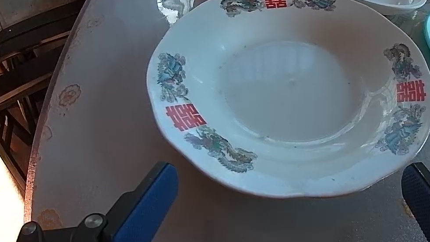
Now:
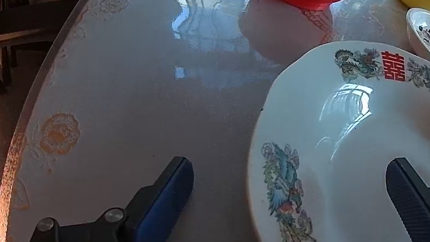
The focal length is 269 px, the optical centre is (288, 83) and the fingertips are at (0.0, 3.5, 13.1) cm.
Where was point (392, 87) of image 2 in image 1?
[275, 13]
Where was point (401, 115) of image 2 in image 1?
[289, 32]
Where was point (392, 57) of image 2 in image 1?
out of view
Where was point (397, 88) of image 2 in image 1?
[280, 13]
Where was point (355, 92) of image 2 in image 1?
[240, 22]
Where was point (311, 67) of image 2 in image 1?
[202, 14]
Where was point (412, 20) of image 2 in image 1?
out of view
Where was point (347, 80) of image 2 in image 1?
[231, 16]
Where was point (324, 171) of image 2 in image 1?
[213, 72]
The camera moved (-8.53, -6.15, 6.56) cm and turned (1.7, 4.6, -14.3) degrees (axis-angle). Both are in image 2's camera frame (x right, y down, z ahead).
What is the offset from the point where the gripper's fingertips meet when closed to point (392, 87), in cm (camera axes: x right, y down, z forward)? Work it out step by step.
Match in image 1: (275, 13)
Lens distortion: small
Without the rotation = (275, 13) rotated by (-1.7, -4.6, 14.3) degrees = (270, 17)
Parallax in x = 270 - 392 = -122 px
Pixels from centre = 270 - 288 = -18 px
Depth = (focal length · move right - pixels from centre · move ahead) / parallax = (269 · (-8.53) - (-18) · 6.56) / (-122) = (-2294.57 - (-118.08)) / (-122) = -2176.49 / (-122) = 17.8 cm
Right of the camera ≈ 7.3 cm
Down from the camera ≈ 0.3 cm
From the fingertips = (right, down, depth) - fingertips = (7.3, 0.3, 17.8) - (0.0, 3.5, 13.1) = (7.3, -3.2, 4.7) cm
Would the fingertips close on that exact spot? no
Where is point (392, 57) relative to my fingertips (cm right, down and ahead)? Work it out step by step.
Match in image 1: out of view, so can't triangulate
Depth ≈ 17.6 cm
Right of the camera ≈ 7.2 cm
Down from the camera ≈ -1.8 cm
From the fingertips = (right, down, depth) - fingertips = (7.2, -1.8, 17.6) - (0.0, 3.5, 13.1) = (7.2, -5.3, 4.5) cm
Would the fingertips close on that exact spot? no
